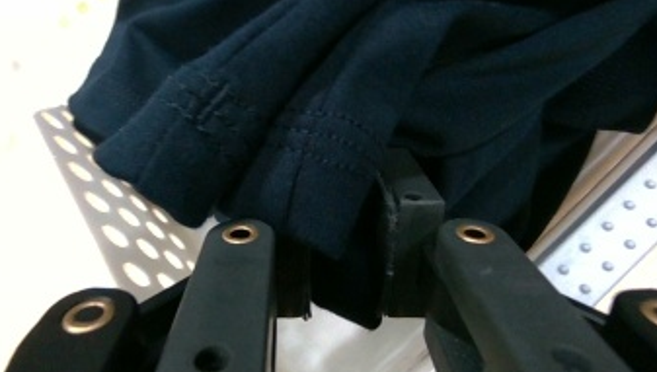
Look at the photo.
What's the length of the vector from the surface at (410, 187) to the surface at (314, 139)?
0.02 m.
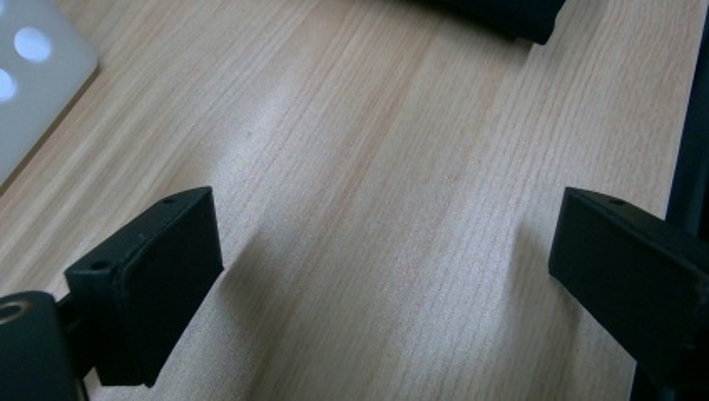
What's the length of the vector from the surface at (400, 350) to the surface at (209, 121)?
0.09 m.
